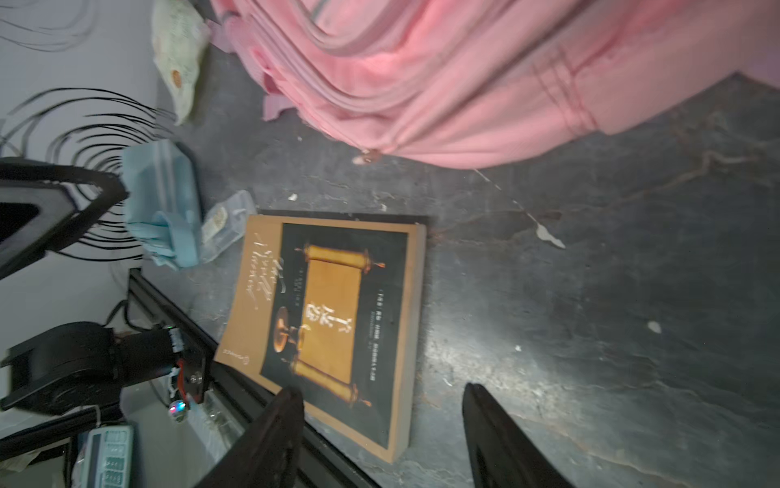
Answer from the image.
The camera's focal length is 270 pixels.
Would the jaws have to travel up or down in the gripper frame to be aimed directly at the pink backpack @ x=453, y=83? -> Up
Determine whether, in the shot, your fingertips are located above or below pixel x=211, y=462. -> Above
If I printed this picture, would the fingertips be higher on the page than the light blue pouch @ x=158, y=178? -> No
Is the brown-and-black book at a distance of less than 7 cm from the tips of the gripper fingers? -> No
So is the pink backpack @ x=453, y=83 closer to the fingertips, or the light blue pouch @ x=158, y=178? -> pink backpack
